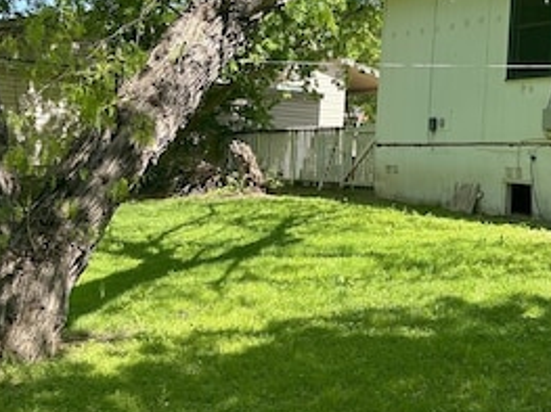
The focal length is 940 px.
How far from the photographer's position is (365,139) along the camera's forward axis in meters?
15.9

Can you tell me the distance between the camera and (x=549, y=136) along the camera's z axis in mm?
10806

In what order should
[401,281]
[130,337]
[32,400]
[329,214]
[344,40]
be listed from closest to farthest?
[32,400]
[130,337]
[401,281]
[329,214]
[344,40]

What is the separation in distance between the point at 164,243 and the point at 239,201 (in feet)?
12.5

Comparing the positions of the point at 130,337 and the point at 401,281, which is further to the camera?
the point at 401,281

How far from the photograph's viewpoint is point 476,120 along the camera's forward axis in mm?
12231

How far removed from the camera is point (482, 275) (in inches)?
285

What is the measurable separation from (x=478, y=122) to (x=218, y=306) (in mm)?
6540

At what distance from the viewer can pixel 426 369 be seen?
15.9ft

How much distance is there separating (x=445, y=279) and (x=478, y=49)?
592 centimetres

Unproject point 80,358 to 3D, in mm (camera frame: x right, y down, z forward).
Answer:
(-1033, 815, 5457)

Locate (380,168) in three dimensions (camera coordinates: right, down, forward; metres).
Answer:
(1.62, -0.58, 14.52)

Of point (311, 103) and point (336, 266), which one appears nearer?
point (336, 266)

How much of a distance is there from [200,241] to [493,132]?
429 centimetres

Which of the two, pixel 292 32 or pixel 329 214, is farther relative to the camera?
pixel 292 32

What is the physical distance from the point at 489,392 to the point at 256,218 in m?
7.08

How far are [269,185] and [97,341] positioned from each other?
10521mm

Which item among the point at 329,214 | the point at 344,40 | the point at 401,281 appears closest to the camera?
the point at 401,281

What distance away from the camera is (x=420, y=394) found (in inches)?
174

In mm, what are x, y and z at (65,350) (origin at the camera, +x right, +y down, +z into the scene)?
(-1148, 794, 5640)

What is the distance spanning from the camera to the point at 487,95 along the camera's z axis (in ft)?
39.5

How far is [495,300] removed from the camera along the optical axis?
6.35 m

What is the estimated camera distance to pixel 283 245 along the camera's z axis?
9.16 m
